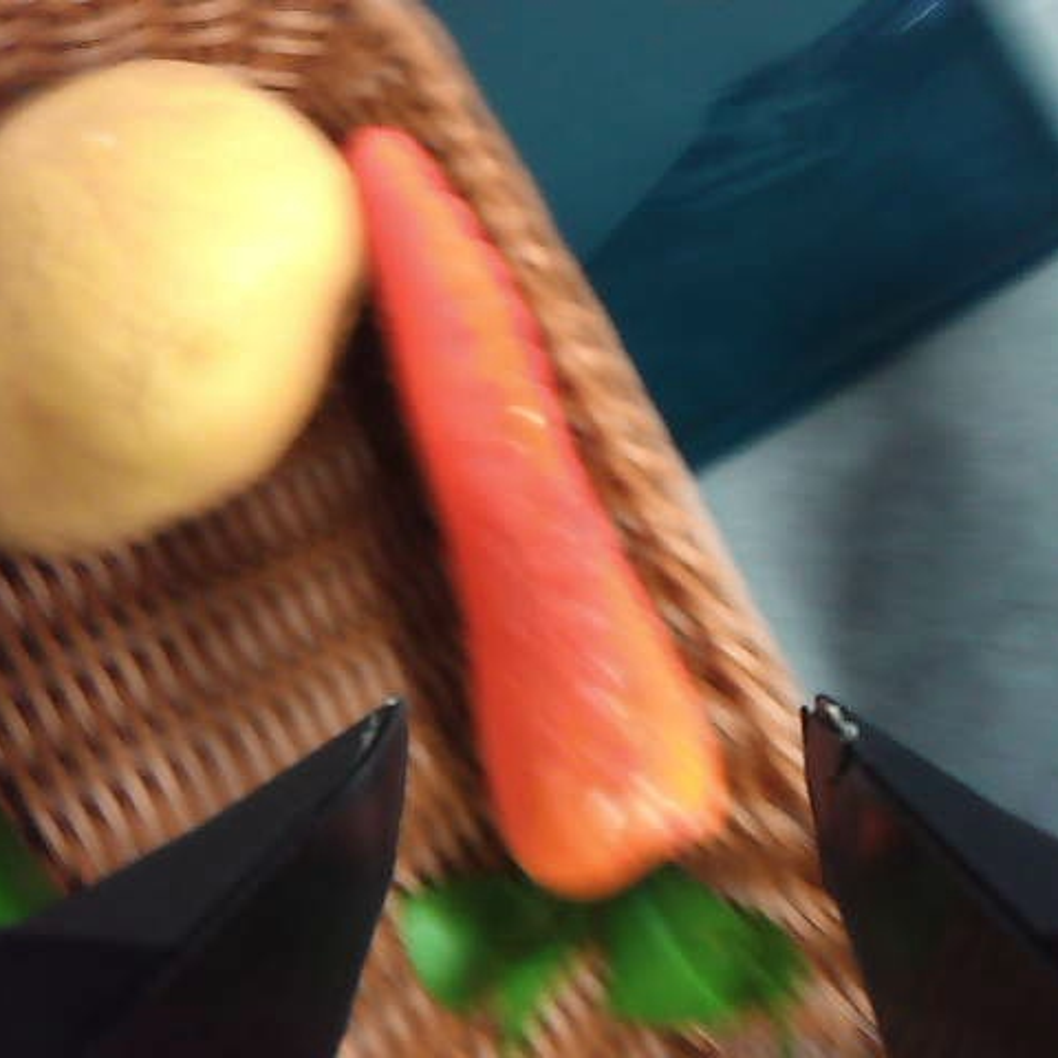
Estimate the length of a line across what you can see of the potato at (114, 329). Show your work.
Real size ≈ 9.2 cm
Edges: (25, 552), (221, 68)
Size in pixels = √((221 - 25)² + (552 - 68)²) = 522 px
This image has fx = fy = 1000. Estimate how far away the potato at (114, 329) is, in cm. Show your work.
Depth = focal length · real size / size in pixels = 1000 · 9.2 / 522 = 17.6 cm
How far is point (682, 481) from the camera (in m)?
0.204
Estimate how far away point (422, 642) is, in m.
0.226
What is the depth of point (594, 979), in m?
0.223
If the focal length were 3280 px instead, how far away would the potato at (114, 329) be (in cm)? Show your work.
Depth = focal length · real size / size in pixels = 3280 · 9.2 / 522 = 57.8 cm
